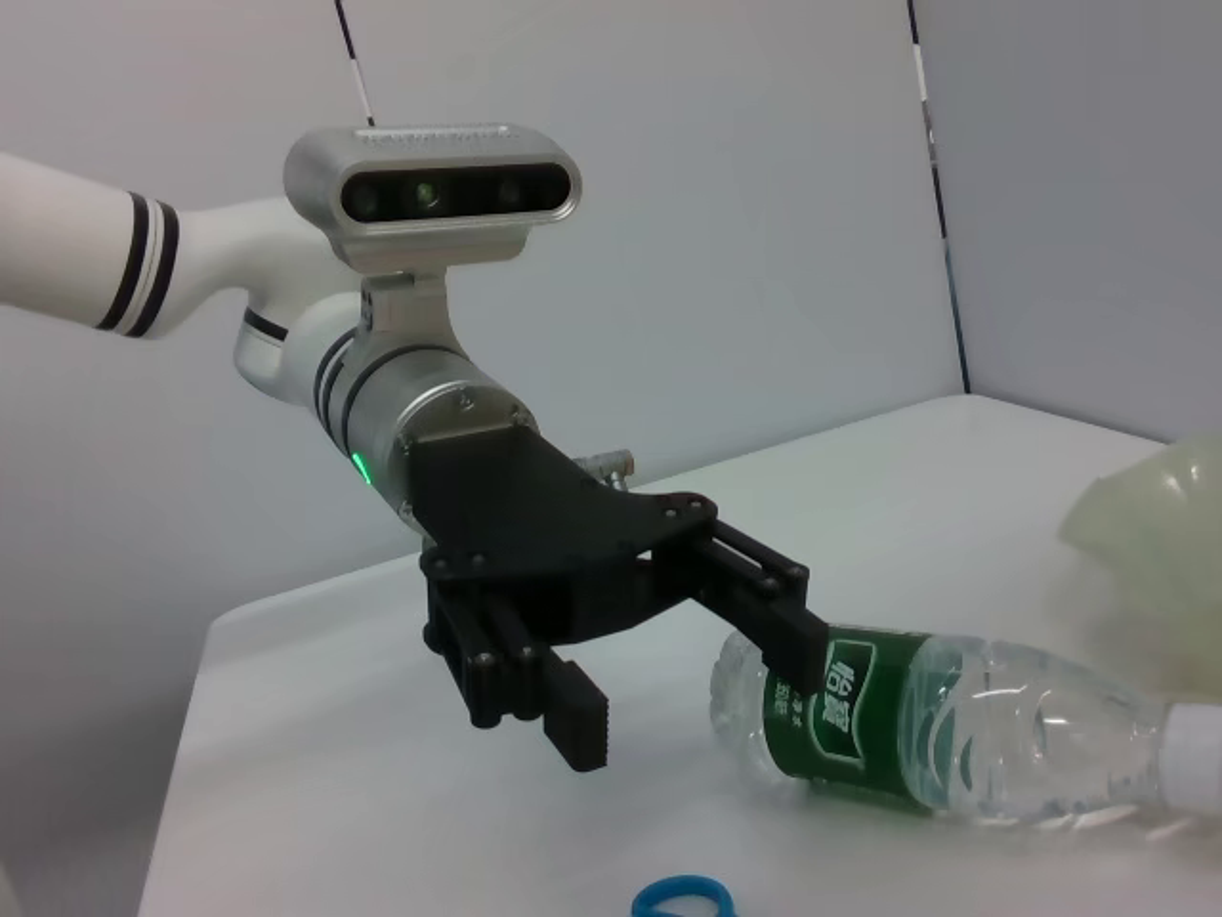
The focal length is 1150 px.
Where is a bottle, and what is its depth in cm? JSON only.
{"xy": [969, 726], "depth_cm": 38.1}
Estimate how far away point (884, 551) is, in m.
0.66
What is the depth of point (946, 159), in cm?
88.6
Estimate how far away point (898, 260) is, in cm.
91.2
